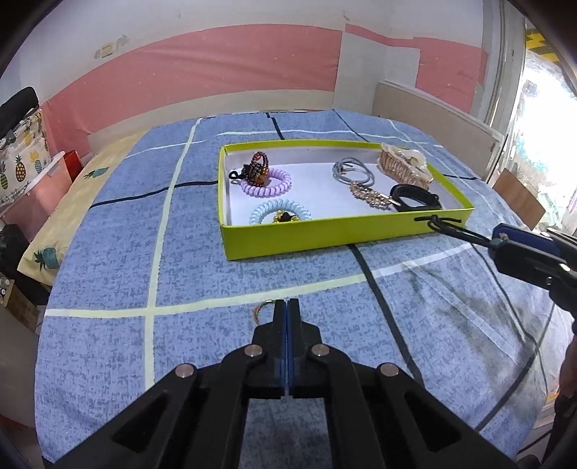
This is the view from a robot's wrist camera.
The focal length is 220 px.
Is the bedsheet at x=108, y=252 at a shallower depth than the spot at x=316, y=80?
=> yes
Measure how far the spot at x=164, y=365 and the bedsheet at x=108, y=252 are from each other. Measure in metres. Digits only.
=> 0.128
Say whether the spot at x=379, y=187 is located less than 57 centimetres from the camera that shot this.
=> yes
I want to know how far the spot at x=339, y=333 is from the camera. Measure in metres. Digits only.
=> 0.128
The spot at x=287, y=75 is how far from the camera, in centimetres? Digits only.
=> 105.2
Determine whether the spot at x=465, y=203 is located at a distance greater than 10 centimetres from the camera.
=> yes
